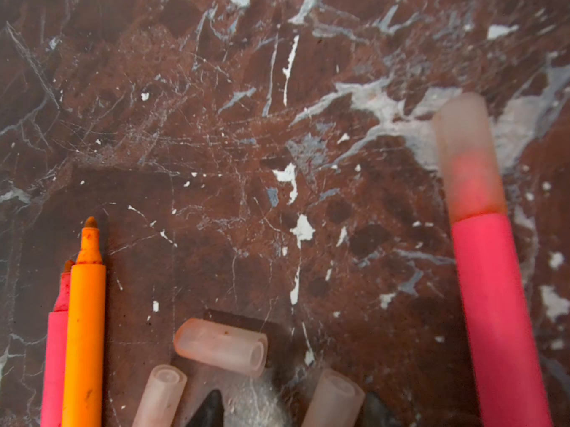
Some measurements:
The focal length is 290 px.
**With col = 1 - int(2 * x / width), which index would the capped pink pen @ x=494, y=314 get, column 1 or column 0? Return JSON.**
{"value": "column 0"}

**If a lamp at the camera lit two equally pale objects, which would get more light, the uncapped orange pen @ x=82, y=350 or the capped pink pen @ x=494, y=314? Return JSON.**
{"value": "the capped pink pen"}

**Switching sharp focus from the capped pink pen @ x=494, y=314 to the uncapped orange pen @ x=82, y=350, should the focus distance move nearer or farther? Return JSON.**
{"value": "farther"}

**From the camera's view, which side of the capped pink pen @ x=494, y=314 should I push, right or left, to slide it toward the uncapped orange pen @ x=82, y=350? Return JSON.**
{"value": "right"}

